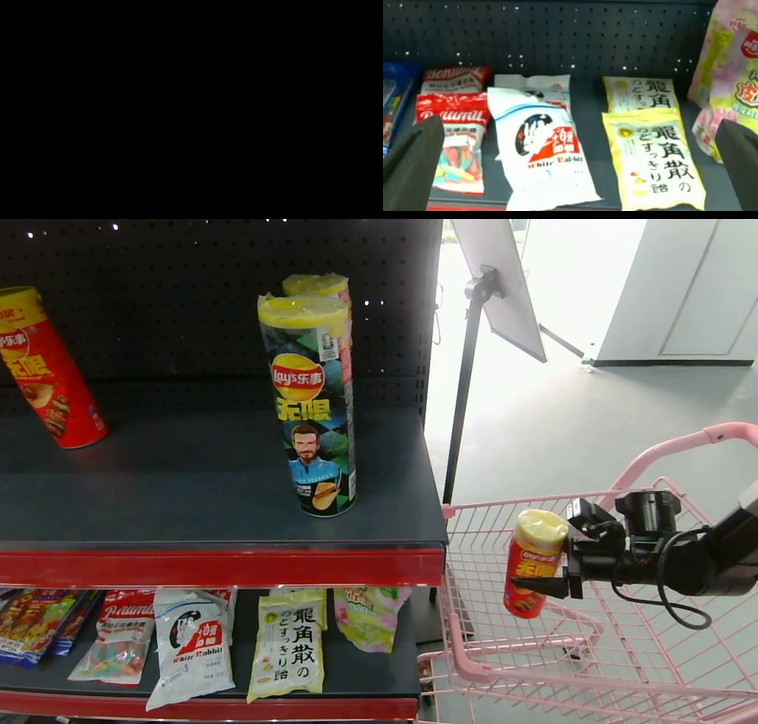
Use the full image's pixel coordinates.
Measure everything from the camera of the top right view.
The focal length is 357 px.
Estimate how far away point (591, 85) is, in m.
0.615
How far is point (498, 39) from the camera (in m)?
0.584
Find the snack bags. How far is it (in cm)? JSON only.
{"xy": [540, 144], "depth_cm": 48.4}
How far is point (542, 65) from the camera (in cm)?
61.6
